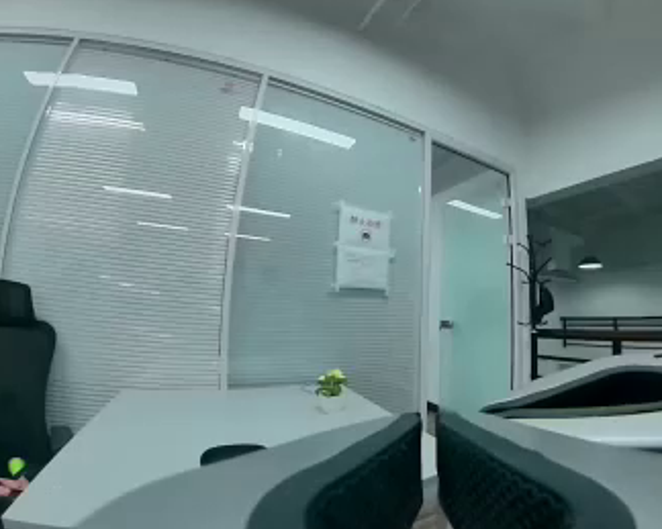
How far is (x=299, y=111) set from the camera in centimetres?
163.5

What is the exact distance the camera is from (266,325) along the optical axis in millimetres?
1473

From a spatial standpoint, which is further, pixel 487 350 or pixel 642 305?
pixel 642 305

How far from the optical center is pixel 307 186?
160.9 cm

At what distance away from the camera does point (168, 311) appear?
1338 millimetres

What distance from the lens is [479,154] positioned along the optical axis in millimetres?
2041

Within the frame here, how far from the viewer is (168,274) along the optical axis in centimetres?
135.6

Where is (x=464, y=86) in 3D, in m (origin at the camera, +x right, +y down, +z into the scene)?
(0.983, -1.434, 2.074)

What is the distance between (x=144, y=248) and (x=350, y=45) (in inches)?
65.43

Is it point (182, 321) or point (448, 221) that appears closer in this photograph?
point (182, 321)

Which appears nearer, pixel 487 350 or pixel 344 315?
pixel 344 315

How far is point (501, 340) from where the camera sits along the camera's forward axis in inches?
78.81

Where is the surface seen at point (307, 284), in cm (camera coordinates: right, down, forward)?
(-11.7, 10.0, 155.6)

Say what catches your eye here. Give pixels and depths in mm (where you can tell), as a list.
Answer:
- case (235, 452)
- table (156, 448): 724 mm

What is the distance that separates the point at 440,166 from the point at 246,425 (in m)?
1.869

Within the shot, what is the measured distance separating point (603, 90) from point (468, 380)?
2.469m

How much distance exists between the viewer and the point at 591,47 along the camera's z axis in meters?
1.615

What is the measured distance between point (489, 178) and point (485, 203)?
234mm
